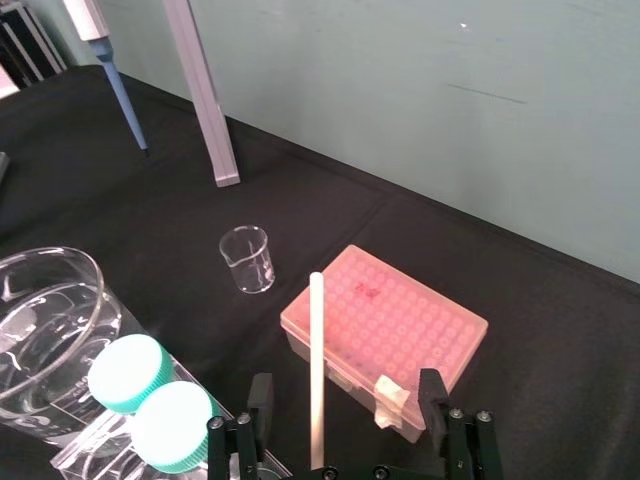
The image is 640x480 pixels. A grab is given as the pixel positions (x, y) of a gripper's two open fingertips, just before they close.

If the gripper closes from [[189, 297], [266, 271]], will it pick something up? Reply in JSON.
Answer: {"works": false, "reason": "finger_hits_object"}

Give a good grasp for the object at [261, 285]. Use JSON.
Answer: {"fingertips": [[217, 276], [283, 253]]}

